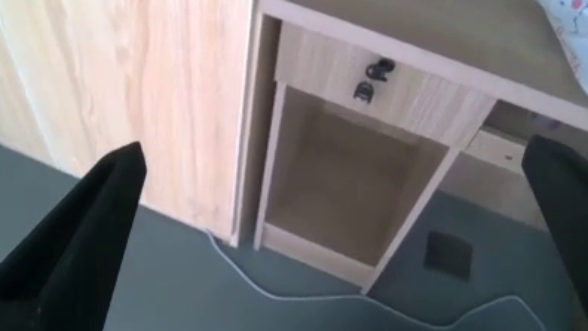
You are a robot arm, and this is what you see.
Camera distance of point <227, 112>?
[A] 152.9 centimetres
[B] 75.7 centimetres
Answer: B
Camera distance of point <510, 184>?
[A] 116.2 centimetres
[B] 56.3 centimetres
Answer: A
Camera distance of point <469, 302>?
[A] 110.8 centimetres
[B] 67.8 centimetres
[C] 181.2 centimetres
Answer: A
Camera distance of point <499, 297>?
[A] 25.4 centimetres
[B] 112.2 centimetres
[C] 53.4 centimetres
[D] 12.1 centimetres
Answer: B
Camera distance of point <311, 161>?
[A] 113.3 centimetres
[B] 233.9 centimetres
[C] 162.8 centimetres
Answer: A
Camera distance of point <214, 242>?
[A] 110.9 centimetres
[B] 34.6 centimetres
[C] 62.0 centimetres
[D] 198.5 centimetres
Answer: A
